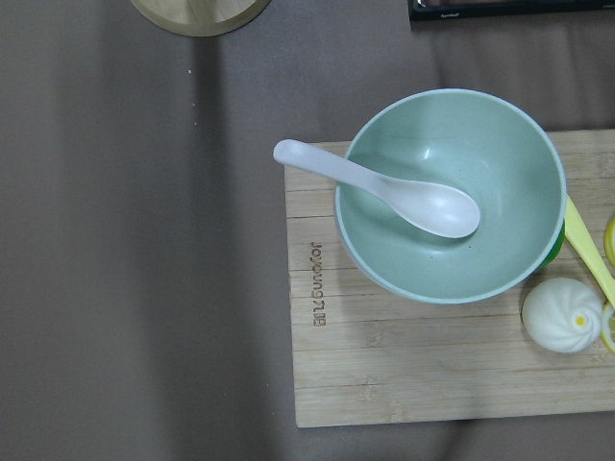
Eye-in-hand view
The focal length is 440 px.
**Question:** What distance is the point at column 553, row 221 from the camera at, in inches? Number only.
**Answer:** 10.2

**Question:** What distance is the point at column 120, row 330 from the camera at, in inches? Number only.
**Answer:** 15.1

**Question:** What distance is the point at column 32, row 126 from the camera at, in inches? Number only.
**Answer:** 15.5

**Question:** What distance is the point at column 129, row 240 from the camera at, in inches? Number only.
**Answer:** 15.2

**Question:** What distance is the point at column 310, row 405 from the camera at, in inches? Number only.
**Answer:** 14.7

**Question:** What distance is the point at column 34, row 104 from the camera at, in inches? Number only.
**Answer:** 15.5

